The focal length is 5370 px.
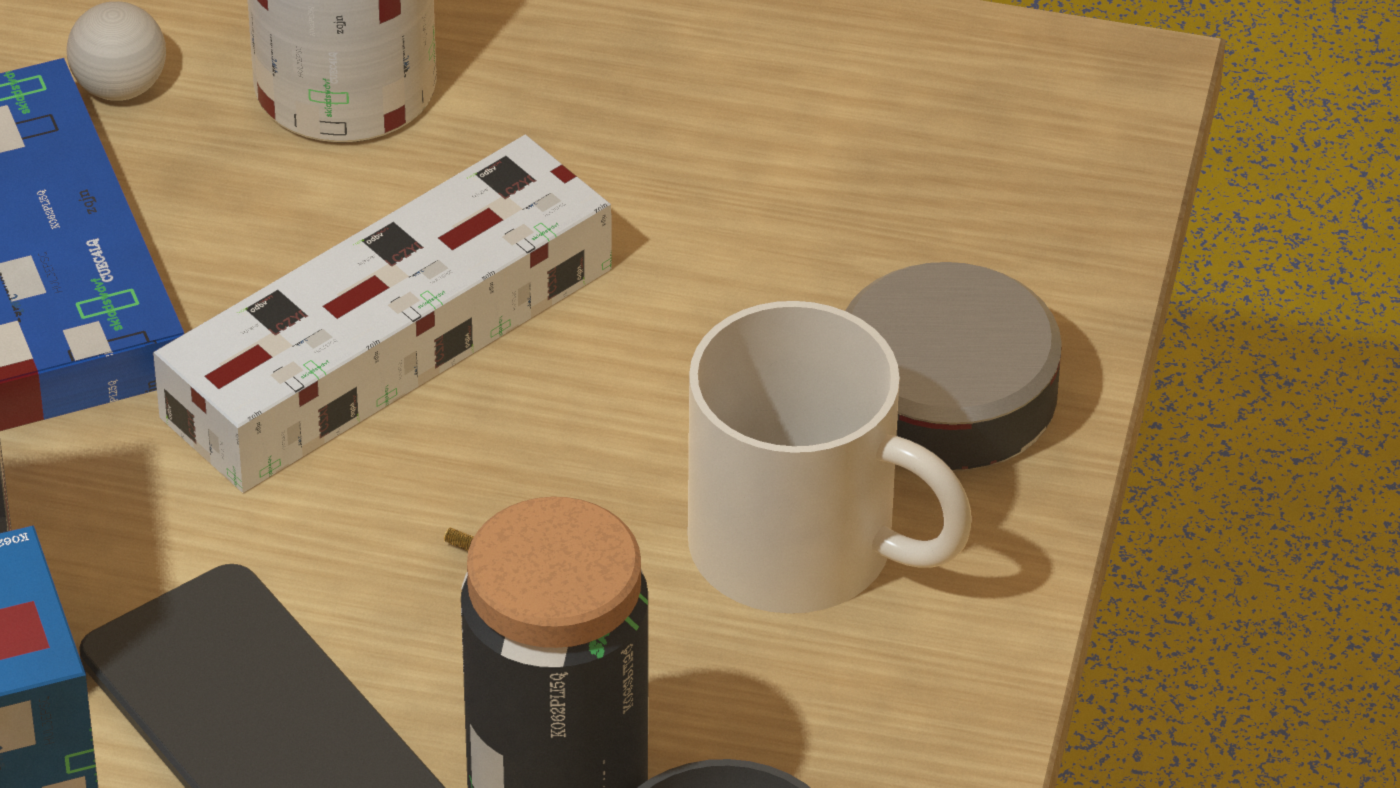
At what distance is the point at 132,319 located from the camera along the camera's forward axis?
2050 millimetres

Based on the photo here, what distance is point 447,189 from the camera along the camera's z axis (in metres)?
2.085

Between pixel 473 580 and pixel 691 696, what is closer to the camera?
pixel 473 580

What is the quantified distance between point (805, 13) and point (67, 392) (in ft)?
1.197

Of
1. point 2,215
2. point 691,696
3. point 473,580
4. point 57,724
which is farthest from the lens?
point 2,215

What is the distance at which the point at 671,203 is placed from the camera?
7.001 ft

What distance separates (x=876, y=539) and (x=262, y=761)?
0.241 metres

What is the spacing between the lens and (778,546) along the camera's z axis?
1959 millimetres

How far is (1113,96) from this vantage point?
2179 mm

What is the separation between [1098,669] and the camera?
276.7 cm

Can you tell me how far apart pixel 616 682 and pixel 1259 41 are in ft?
4.390

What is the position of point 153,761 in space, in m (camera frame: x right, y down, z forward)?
(-0.197, 0.132, 1.934)

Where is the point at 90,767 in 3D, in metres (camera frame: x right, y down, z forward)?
(-0.194, 0.119, 1.710)

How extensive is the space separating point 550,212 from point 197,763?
0.925 ft

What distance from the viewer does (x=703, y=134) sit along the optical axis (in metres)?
2.161

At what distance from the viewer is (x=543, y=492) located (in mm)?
2026

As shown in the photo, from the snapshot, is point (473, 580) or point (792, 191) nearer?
point (473, 580)

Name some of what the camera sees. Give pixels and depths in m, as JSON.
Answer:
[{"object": "jar", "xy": [555, 649], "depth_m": 1.823}, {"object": "ball", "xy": [116, 50], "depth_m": 2.143}]
